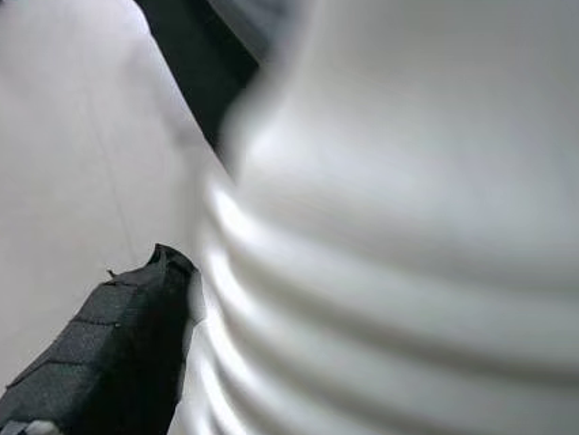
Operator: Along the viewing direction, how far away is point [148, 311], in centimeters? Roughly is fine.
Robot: 8 centimetres
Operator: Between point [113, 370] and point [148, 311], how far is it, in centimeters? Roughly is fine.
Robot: 1 centimetre
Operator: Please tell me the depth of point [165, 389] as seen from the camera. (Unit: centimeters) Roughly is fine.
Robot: 8 centimetres
